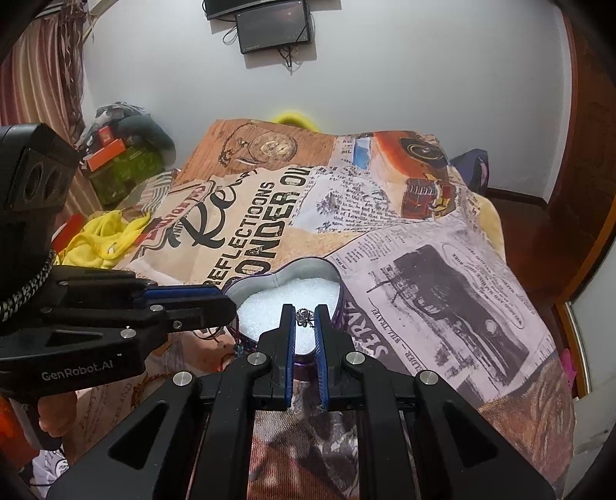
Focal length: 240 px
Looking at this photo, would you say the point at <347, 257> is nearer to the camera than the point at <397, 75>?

yep

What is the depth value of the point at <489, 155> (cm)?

Seen from the camera, the point at <489, 155> lies at a depth of 111.0 cm.

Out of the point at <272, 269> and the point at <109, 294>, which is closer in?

Of the point at <272, 269> and the point at <109, 294>, nearest the camera position is the point at <109, 294>.

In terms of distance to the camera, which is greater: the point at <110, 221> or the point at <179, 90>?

Of the point at <110, 221> and the point at <179, 90>, the one with the larger depth is the point at <179, 90>.

